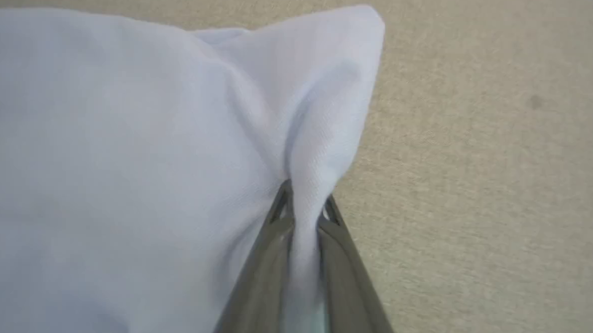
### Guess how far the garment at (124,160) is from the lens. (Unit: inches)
5.4 in.

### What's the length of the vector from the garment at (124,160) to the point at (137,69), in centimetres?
5.7 cm.

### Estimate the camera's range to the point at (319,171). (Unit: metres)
0.092 m.

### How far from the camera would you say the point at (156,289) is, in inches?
4.9 in.

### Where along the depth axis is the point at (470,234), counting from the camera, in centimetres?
15.0 cm.

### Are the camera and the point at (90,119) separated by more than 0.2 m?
No.

